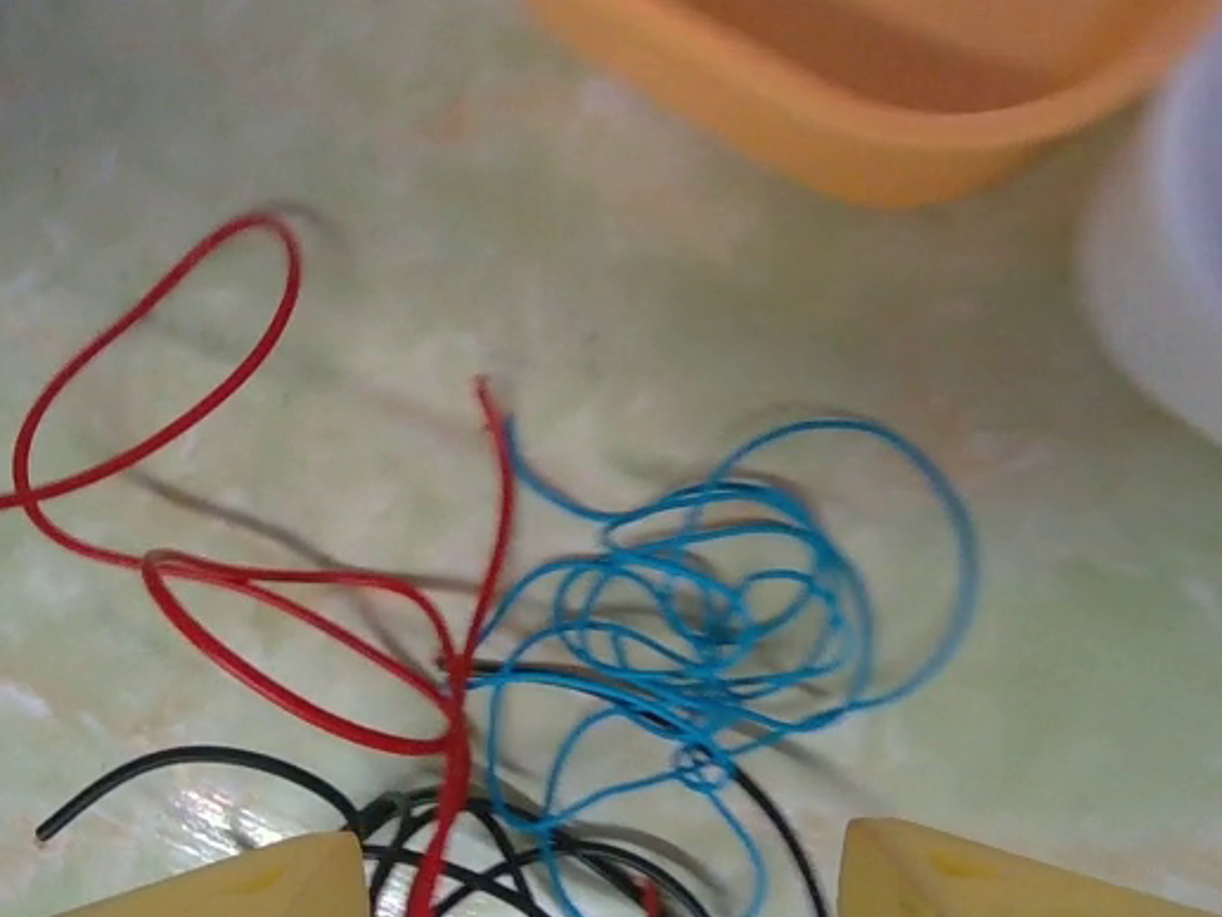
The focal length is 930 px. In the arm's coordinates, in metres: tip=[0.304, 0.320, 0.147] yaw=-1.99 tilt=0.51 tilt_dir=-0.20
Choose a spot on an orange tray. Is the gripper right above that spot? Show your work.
Orange tray: at (894, 69)
Spot straight below the gripper: (668, 697)
Offset right in the picture ≈ 0.058 m
Offset up in the picture ≈ 0.146 m
Picture right, in the arm's axes = (cos(yaw), sin(yaw)) = (cos(-1.99), sin(-1.99)) = (-0.407, -0.913)
Picture up, in the arm's axes = (-sin(yaw), cos(yaw)) = (0.913, -0.407)
Move = offset right × picture right + offset up × picture up = 0.058 × (-0.407, -0.913) + 0.146 × (0.913, -0.407) = (0.110, -0.112) m
Target = tip + move = (0.304, 0.320) + (0.110, -0.112) = (0.414, 0.208) m
Distance to move = √(0.110² + (-0.112)²) = 0.157 m
Lined up (within 0.02 m)? 0.157 ≥ 0.02, so no
